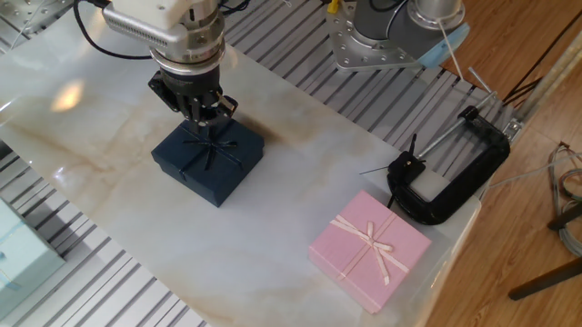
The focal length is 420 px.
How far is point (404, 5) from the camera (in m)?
0.887
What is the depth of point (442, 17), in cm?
80.9
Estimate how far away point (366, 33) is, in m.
0.986
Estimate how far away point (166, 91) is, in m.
0.596
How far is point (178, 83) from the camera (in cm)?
51.6
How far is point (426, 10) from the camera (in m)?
0.811
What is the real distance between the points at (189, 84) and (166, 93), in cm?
9.6
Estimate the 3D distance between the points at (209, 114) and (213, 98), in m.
0.046
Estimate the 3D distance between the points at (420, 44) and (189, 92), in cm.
55.0
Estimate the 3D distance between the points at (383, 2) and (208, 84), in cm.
53.6
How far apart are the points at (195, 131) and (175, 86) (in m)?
0.132
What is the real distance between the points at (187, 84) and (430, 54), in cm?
56.0
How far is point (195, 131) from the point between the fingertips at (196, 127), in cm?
1.5
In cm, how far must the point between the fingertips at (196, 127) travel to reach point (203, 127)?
2.3
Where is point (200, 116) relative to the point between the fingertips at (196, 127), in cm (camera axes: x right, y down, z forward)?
1.7, -1.1, -5.3
